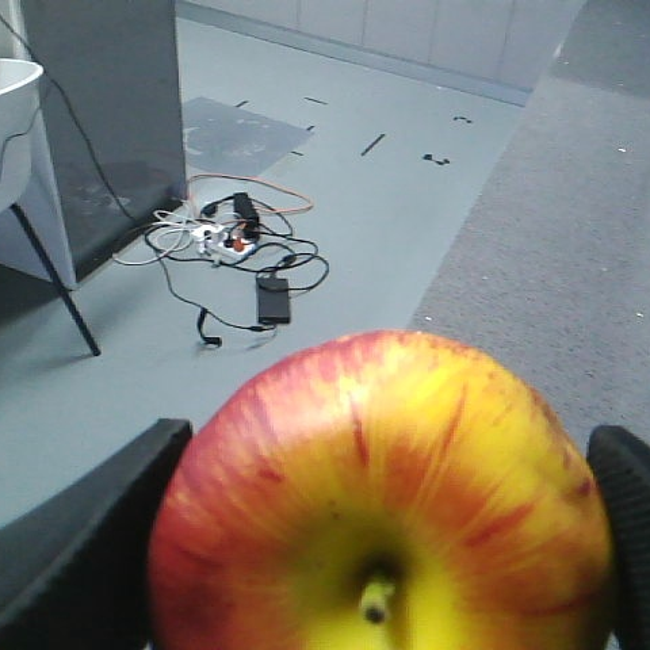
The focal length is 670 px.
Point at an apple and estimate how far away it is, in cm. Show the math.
Location: (385, 494)
Opposite edges: (167, 490), (597, 490)
Span in pixels = 597 - 167 = 430 px
Real span ≈ 6.5 cm
Distance = focal length × real span / span in pixels = 670 × 6.5 / 430 = 10.1 cm
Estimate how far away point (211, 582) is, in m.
0.09
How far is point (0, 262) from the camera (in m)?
2.12
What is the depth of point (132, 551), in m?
0.10
